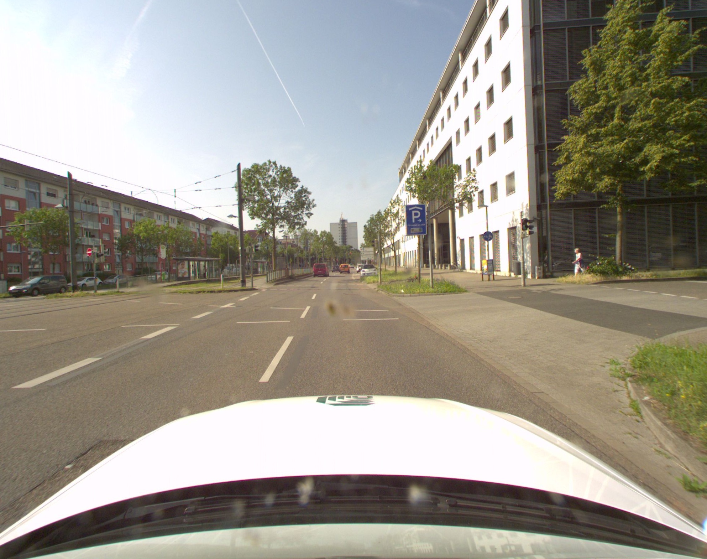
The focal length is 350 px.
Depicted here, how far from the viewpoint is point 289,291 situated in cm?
2090

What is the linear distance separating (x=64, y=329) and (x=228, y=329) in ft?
14.3

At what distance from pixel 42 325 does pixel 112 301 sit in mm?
7868

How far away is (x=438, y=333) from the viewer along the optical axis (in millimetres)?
7657

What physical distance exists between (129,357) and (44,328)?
16.9 feet

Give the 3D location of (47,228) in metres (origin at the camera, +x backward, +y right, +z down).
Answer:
(-32.44, -29.99, -4.92)

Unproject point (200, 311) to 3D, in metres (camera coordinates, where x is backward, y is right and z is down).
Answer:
(-12.00, -5.40, 1.12)

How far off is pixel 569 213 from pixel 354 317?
1683 cm

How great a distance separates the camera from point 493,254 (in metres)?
26.1

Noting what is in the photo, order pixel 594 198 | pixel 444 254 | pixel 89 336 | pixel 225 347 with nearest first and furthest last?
pixel 225 347 < pixel 89 336 < pixel 594 198 < pixel 444 254

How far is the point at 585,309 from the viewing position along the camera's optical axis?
9.82m

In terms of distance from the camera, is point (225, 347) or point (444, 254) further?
point (444, 254)

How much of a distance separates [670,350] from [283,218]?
2969 cm

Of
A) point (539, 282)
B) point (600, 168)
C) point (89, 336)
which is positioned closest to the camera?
point (89, 336)

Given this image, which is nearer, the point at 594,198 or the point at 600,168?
the point at 600,168

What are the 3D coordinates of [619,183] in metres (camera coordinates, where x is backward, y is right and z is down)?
(-16.68, 12.55, -4.50)

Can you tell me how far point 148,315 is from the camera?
1113 centimetres

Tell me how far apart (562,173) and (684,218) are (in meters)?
10.7

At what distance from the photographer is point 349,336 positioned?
7451 millimetres

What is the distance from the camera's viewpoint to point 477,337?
23.9 feet

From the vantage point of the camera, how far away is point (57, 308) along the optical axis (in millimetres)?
13826

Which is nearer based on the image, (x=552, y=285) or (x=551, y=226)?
(x=552, y=285)

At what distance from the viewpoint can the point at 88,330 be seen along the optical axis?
8576 millimetres
